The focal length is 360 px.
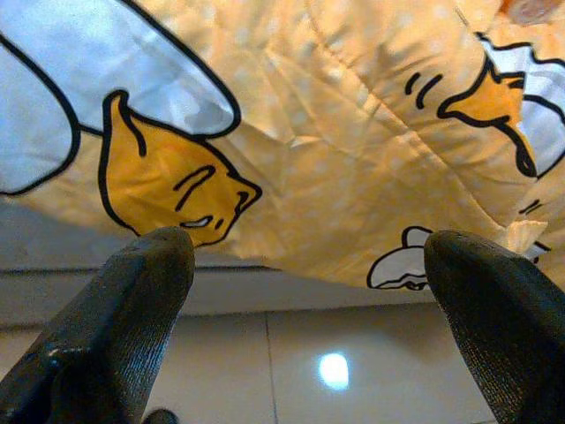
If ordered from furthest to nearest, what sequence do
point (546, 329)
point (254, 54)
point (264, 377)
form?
1. point (264, 377)
2. point (254, 54)
3. point (546, 329)

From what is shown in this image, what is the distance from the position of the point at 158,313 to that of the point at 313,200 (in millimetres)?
265

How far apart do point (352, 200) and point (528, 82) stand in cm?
19.2

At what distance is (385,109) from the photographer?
0.28 meters

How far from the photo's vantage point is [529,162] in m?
0.29

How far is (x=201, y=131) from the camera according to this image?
10.54 inches

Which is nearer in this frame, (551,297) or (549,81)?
(551,297)

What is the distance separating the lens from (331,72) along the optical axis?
0.865 feet

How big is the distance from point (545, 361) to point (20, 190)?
32.6cm

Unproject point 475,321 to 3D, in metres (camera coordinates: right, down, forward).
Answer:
(0.044, 0.025, 0.080)

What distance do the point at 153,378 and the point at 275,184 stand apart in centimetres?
24.5

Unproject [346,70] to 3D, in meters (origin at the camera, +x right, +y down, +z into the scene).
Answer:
(0.048, -0.105, 0.264)

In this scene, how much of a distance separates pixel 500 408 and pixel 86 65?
0.27 meters

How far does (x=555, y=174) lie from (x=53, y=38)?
447mm

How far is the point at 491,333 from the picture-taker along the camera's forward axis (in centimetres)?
7.4

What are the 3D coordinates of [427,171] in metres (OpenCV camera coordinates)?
(0.128, -0.034, 0.310)

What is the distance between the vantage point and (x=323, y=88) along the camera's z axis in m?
0.27

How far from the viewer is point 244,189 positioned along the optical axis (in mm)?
314

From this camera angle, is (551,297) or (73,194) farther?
(73,194)

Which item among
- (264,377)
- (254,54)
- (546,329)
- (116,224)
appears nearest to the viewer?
(546,329)

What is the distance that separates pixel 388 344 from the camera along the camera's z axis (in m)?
0.79

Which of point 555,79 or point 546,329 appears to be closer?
point 546,329

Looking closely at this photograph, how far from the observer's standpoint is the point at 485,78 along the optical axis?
26.6 cm
